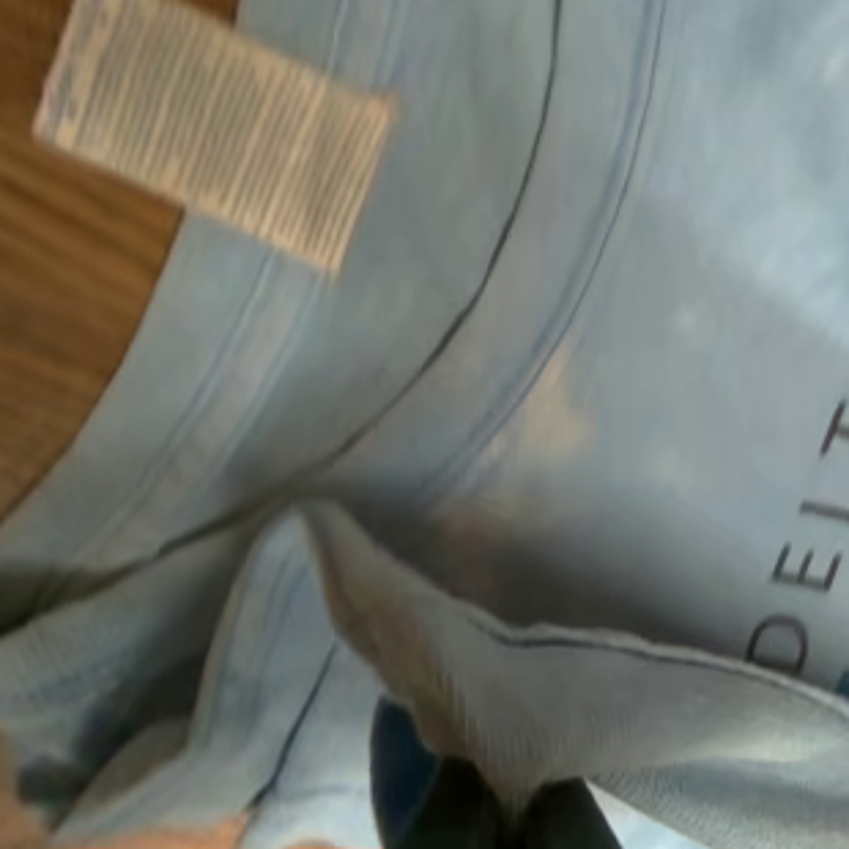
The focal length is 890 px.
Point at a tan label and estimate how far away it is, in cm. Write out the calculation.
Position in the image: (176, 105)
Edges: (176, 198), (248, 42)
Apparent size = sqrt((248 - 176)^2 + (198 - 42)^2) = 172 px
True size: about 2.6 cm
Depth = focal length * true size / apparent size = 890 * 2.6 / 172 = 13.5 cm
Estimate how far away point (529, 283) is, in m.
0.154
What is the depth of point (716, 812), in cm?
18.4
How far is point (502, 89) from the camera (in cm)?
14.4
